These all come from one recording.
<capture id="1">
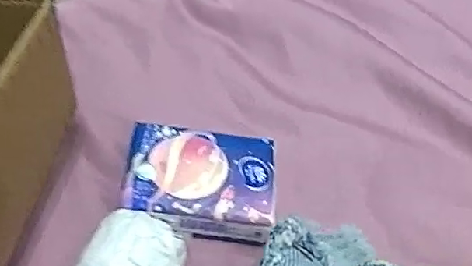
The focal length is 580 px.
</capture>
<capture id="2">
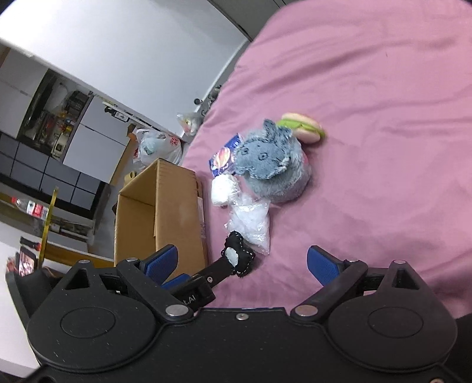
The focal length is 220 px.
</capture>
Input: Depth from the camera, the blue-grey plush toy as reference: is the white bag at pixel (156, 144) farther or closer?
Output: farther
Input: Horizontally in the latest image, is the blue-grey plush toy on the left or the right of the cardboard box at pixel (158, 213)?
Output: right
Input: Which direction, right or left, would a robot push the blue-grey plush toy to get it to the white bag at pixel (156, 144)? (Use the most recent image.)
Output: left
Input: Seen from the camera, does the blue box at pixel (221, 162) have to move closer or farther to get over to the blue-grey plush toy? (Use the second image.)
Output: closer
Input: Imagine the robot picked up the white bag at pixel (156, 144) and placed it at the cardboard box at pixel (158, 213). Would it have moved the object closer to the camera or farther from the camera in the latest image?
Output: closer
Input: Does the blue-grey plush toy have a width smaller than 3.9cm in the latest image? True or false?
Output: false
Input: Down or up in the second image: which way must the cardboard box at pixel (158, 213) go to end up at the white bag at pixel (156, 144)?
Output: up
